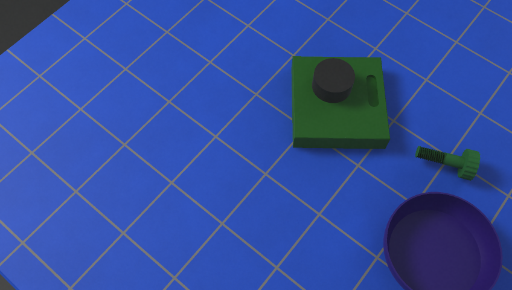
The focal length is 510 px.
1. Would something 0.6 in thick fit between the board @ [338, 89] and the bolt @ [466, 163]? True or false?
True.
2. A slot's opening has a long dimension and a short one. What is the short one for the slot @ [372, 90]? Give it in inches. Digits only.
0.3
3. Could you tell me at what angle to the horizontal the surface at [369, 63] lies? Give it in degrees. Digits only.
0
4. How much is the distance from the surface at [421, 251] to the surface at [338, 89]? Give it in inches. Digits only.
5.5
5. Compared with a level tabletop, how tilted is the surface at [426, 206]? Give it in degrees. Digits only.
56
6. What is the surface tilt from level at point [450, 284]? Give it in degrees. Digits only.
0
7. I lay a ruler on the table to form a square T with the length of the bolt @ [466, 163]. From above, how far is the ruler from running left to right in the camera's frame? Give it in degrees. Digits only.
74
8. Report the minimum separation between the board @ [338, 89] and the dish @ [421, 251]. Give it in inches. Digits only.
2.0
